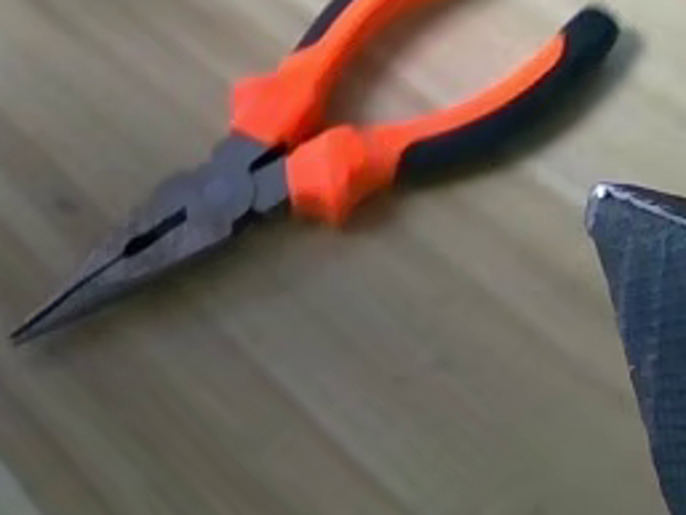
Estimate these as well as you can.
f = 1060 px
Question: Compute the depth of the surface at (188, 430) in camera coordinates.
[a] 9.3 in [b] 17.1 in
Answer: [a]

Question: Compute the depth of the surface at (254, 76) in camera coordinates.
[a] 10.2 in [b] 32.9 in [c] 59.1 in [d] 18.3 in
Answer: [a]

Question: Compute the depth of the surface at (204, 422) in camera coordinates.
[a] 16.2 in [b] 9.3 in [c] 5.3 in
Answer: [b]

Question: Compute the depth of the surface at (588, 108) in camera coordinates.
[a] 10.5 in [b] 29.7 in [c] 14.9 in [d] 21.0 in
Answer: [a]

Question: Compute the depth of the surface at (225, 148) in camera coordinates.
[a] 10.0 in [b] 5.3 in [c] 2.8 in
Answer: [a]

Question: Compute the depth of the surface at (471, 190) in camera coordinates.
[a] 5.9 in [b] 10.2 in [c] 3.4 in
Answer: [b]

